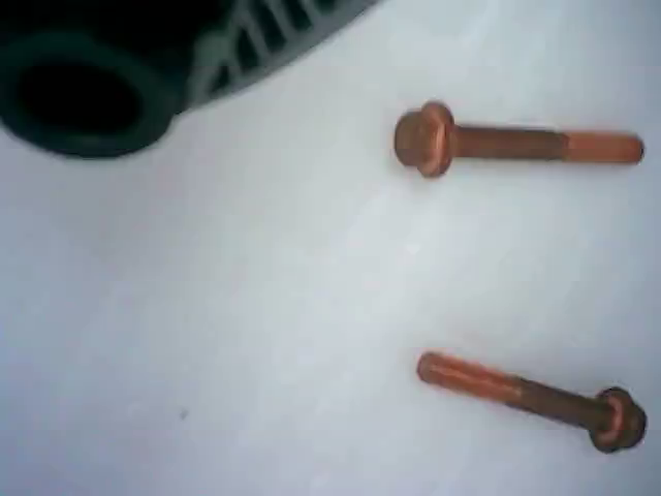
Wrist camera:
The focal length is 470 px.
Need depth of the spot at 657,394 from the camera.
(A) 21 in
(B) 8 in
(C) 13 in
B

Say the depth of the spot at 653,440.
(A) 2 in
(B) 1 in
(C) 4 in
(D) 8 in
D

